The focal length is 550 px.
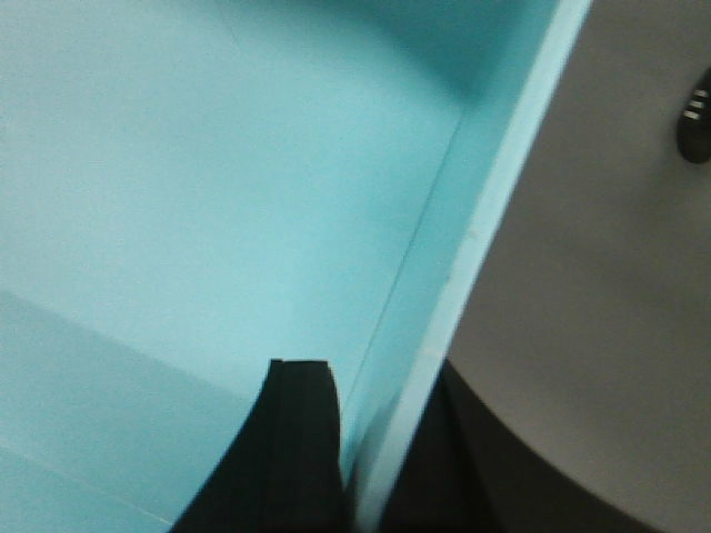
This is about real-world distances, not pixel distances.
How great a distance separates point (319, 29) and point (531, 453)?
0.151 meters

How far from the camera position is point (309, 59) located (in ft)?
0.612

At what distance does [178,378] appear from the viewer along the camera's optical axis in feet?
0.676

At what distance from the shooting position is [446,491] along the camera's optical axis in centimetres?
7.6

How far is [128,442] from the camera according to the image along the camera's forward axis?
0.197m

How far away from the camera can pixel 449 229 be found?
0.423ft

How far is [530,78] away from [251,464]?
78mm

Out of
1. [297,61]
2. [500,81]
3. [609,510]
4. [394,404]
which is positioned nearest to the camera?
[609,510]

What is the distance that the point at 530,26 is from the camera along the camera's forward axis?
119 millimetres

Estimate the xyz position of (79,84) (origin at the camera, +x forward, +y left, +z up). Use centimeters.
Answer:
(19.1, 9.4, 5.6)

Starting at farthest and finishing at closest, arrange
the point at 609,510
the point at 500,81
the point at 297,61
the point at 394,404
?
the point at 297,61 > the point at 500,81 > the point at 394,404 > the point at 609,510

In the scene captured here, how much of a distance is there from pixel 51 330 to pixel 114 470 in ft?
0.181

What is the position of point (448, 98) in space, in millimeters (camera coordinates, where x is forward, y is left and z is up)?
(188, -32, 51)

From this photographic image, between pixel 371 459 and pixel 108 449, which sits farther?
pixel 108 449

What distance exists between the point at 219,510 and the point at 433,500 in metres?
0.028

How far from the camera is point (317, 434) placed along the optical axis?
8.6 cm

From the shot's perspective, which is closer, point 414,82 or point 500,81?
point 500,81

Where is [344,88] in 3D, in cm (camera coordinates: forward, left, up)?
(18.8, 0.3, 5.5)

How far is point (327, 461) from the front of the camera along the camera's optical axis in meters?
0.080

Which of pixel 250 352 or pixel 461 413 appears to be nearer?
pixel 461 413

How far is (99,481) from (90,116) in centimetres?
12.8

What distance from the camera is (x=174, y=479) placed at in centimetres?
19.4

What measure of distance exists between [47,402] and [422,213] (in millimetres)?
149
